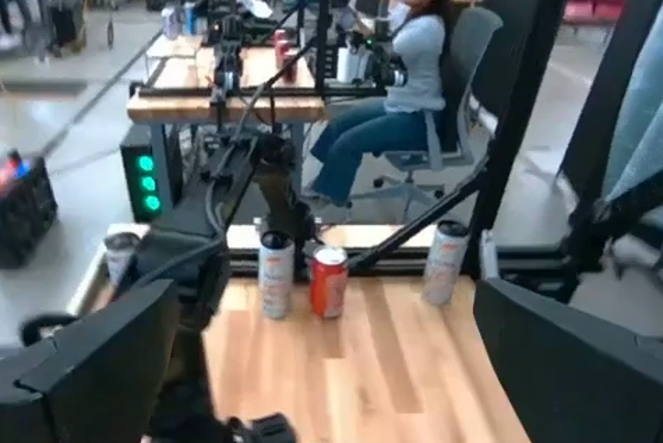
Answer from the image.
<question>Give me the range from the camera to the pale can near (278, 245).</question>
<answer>74.2 cm.</answer>
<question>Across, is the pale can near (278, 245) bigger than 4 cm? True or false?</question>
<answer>true</answer>
